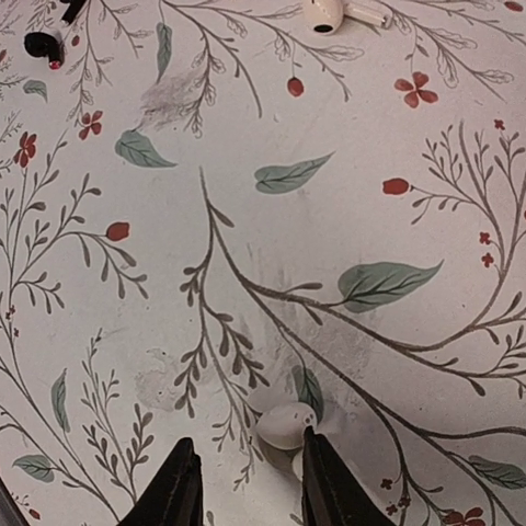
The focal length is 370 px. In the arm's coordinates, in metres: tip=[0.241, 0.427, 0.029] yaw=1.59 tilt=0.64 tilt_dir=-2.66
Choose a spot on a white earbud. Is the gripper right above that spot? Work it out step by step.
White earbud: pixel (326, 15)
Spot straight below the gripper: (260, 440)
Error right in the picture: about 0.029 m
Error up in the picture: about 0.138 m
Picture right, in the arm's axes = (cos(yaw), sin(yaw)) = (cos(1.59), sin(1.59)) = (-0.019, 1.000)
Picture up, in the arm's axes = (-sin(yaw), cos(yaw)) = (-1.000, -0.019)
Move = error right * picture right + error up * picture up = 0.029 * (-0.019, 1.000) + 0.138 * (-1.000, -0.019) = (-0.139, 0.026) m
Target = tip + move = (0.241, 0.427) + (-0.139, 0.026) = (0.102, 0.453) m
Length of the move = sqrt((-0.139)^2 + 0.026^2) = 0.141 m
Lined up (within 0.02 m)? 0.141 >= 0.02, so no
